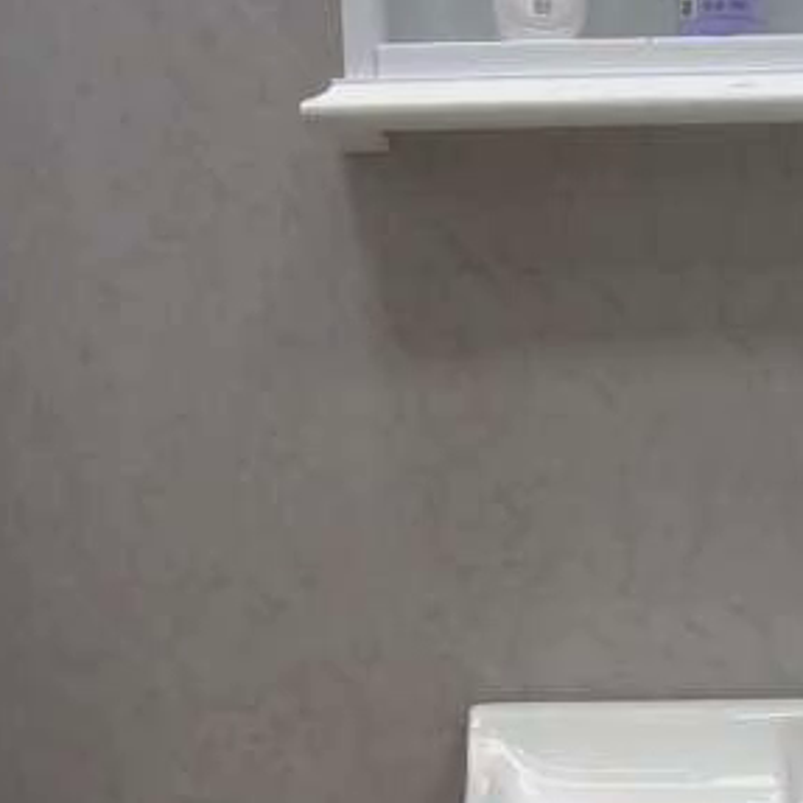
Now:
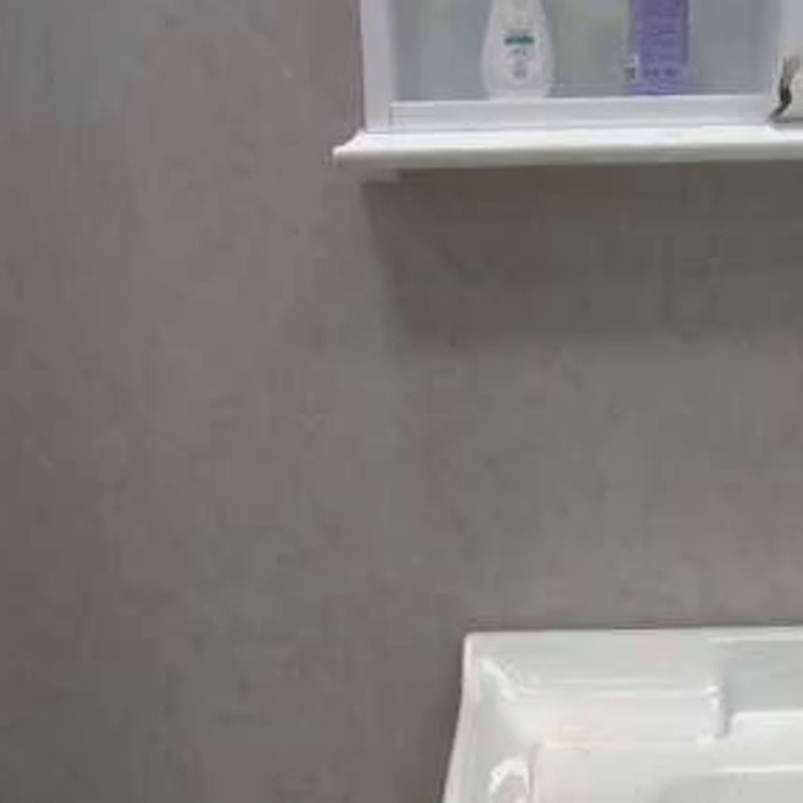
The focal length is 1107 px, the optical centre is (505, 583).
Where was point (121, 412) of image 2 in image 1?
[49, 435]
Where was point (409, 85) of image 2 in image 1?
[400, 23]
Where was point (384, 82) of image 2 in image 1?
[368, 18]
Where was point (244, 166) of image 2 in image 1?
[197, 131]
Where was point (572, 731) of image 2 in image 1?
out of view
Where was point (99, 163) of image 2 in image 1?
[17, 128]
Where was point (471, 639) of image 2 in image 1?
[477, 713]
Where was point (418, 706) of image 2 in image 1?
[412, 790]
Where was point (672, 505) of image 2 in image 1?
[724, 550]
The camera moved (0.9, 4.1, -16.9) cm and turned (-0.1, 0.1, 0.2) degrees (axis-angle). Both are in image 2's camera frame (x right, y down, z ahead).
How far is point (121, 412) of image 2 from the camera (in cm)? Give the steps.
Same point in image 1: (49, 435)
Lens distortion: small
Corrected for the turn = (49, 435) rotated by (0.1, -0.1, -0.2) degrees = (46, 435)
Shift in x = 46 - 121 = -75 px
Pixels from centre = 46 - 505 = -459 px
Depth = (focal length × move right - pixels from centre × move ahead) / shift = (1107 × 0.9 - (-459) × (-16.9)) / (-75) = (996.3 - 7757.1) / (-75) = -6760.8 / (-75) = 90.1 cm
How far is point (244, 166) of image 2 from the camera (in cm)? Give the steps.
Same point in image 1: (197, 131)
Lens distortion: small
Corrected for the turn = (197, 131) rotated by (0.1, -0.1, -0.2) degrees = (193, 130)
Shift in x = 193 - 244 = -51 px
Pixels from centre = 193 - 505 = -312 px
Depth = (focal length × move right - pixels from centre × move ahead) / shift = (1107 × 0.9 - (-312) × (-16.9)) / (-51) = (996.3 - 5272.8) / (-51) = -4276.5 / (-51) = 83.9 cm
